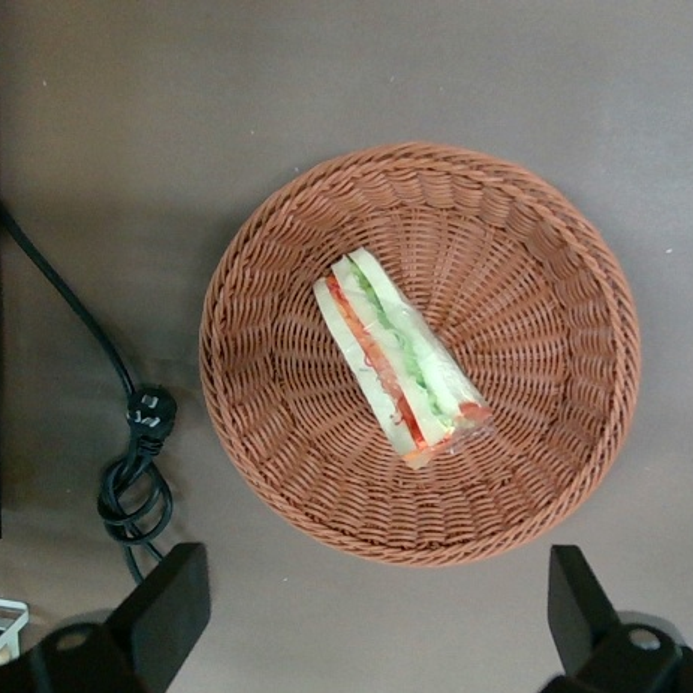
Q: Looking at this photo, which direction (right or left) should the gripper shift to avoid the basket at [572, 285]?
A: Left
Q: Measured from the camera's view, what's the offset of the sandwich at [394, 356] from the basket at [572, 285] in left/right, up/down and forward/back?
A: 11.6 cm left / 4.9 cm down / 4.6 cm back
